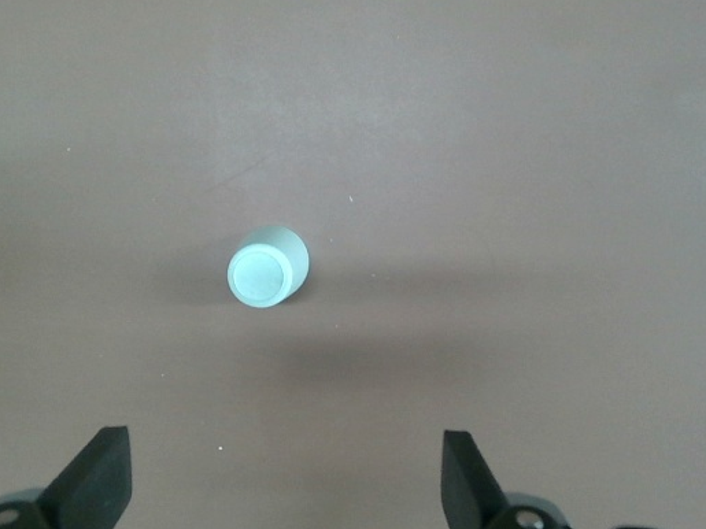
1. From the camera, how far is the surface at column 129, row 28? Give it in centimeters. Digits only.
49.6
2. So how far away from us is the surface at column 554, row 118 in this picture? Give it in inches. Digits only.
20.4
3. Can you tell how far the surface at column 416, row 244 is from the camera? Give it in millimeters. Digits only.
534
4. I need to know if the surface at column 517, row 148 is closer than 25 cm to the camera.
no
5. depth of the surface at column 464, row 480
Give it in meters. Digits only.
0.126
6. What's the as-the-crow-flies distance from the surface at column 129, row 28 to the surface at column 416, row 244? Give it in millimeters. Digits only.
351
